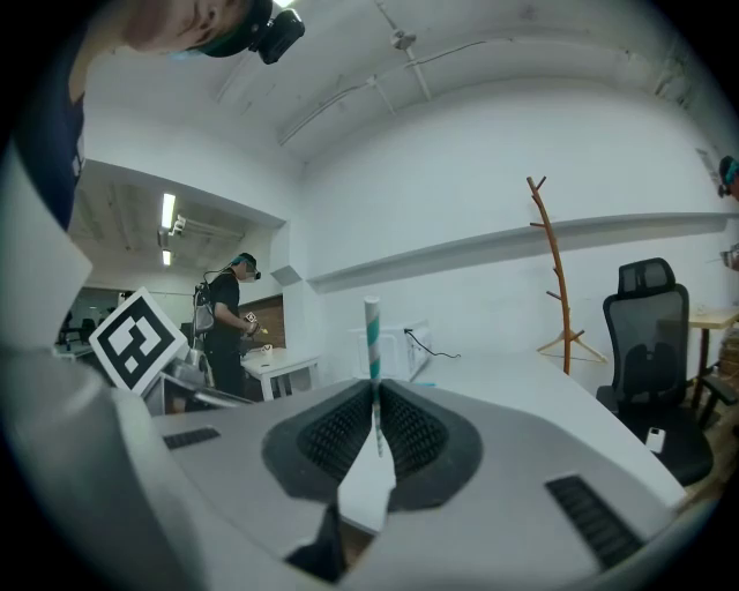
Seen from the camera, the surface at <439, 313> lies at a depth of 45.9 inches.
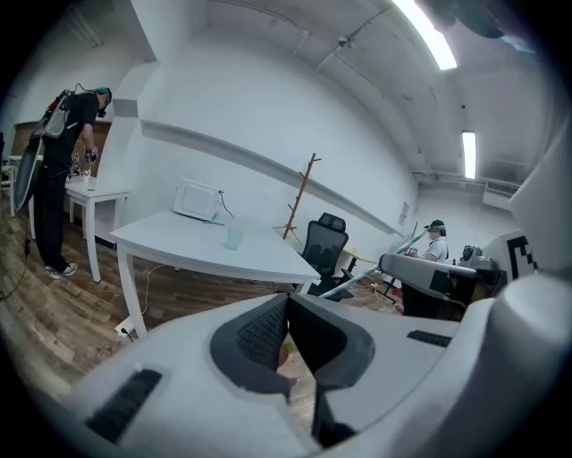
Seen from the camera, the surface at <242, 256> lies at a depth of 24.2 inches.
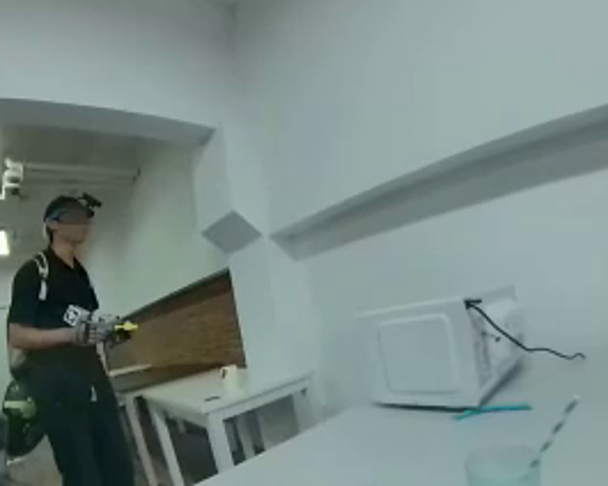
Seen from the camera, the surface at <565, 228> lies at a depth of 37.7 inches.
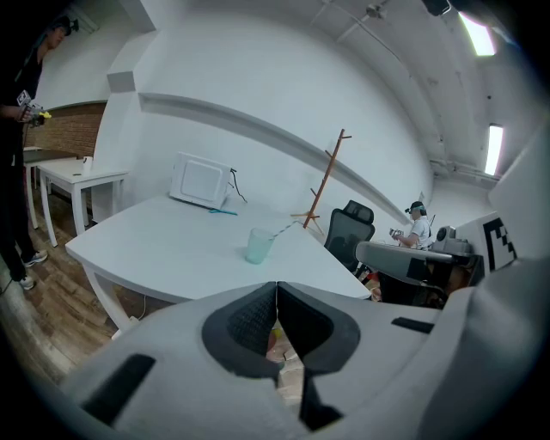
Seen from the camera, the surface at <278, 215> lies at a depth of 44.0 inches.
